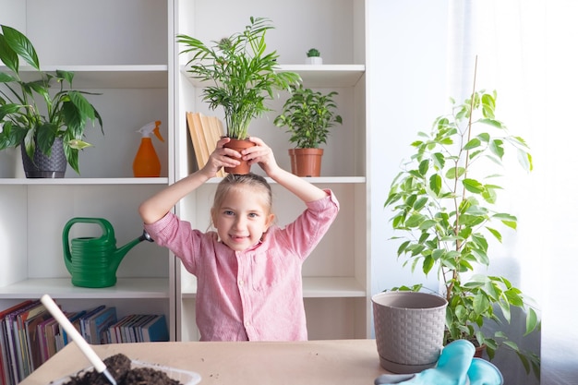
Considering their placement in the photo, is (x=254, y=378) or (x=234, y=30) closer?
(x=254, y=378)

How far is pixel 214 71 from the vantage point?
49.2 inches

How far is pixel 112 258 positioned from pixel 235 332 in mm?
823

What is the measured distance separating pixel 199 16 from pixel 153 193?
2.82 ft

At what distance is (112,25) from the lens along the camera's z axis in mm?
2254

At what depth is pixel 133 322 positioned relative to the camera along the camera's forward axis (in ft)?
6.91

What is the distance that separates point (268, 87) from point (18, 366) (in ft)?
5.38

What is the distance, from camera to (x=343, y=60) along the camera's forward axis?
7.37ft

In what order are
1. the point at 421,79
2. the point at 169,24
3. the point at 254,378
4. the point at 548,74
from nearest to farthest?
1. the point at 254,378
2. the point at 548,74
3. the point at 169,24
4. the point at 421,79

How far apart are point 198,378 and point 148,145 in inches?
56.8

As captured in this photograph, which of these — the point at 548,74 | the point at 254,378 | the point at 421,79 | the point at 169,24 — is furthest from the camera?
the point at 421,79

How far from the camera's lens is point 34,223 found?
7.51 ft

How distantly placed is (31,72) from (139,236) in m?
0.82

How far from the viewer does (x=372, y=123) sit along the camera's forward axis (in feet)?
7.36

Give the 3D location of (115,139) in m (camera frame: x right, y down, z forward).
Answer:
(-0.82, -0.25, 2.27)

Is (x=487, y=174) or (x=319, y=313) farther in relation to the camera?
(x=319, y=313)

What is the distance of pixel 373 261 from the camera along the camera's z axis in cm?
227

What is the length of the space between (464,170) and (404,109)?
0.58 meters

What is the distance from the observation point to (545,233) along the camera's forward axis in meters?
1.45

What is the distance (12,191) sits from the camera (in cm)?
215

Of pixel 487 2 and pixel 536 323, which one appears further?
pixel 487 2

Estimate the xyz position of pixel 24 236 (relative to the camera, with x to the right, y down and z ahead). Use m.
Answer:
(-1.25, 0.21, 2.27)

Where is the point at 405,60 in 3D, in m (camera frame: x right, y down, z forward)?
(0.54, -0.61, 2.24)
